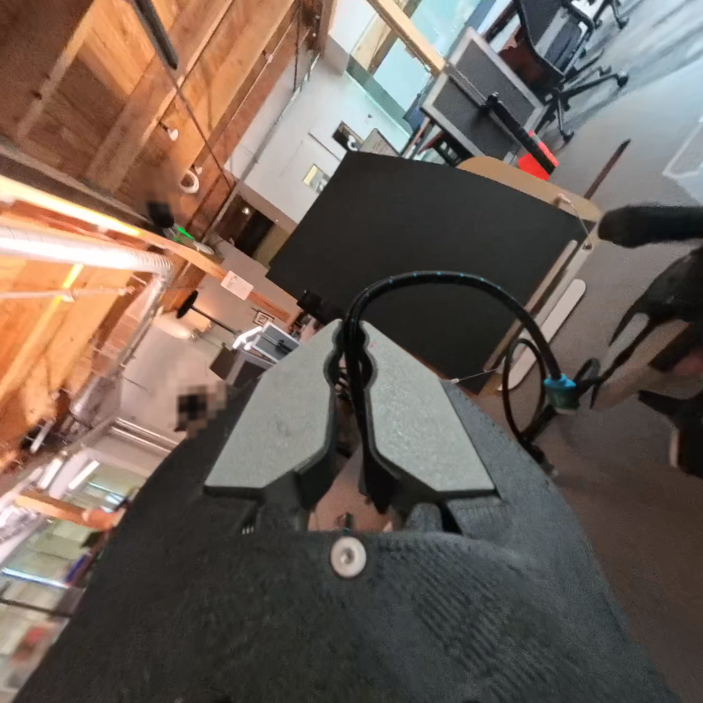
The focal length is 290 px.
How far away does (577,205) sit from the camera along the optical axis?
0.42 meters

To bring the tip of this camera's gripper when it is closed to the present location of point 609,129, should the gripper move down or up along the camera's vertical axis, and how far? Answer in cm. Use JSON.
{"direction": "up", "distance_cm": 47.3}

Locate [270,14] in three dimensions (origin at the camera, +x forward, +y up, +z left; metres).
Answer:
(4.215, 4.817, 1.164)

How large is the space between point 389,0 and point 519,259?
20.299 ft

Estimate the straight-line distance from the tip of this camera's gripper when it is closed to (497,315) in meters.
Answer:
0.34

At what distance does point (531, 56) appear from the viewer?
6.610ft

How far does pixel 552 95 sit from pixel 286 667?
341.4 cm

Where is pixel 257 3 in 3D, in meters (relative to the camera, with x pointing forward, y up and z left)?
(4.122, 4.869, 1.318)

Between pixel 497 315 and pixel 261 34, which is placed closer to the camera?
pixel 497 315

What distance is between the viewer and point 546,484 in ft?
0.21

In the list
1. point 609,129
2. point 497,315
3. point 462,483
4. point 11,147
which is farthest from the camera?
point 11,147

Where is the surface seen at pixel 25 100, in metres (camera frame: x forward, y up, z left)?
(1.997, 1.697, 2.210)

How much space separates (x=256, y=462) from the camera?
7.0 centimetres

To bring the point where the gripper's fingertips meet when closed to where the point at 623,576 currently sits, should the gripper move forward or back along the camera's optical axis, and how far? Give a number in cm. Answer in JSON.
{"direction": "forward", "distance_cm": 12.0}

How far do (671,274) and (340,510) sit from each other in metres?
0.68

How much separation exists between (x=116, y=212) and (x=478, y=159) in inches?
157.02

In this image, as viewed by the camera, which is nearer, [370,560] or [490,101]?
[370,560]

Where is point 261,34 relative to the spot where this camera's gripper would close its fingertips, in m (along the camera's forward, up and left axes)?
(4.095, 4.548, 1.294)

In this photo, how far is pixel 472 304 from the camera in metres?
0.43

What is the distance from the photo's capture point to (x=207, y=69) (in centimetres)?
400.1

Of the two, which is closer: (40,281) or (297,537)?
(297,537)

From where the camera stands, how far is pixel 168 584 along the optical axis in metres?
0.05

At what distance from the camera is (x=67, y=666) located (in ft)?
0.14

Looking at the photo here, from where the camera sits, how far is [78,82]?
101.29 inches

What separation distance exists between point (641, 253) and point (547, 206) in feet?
0.52

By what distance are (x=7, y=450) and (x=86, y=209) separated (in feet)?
14.96

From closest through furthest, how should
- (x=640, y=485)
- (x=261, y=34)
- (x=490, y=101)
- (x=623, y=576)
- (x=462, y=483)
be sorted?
(x=462, y=483)
(x=623, y=576)
(x=640, y=485)
(x=490, y=101)
(x=261, y=34)
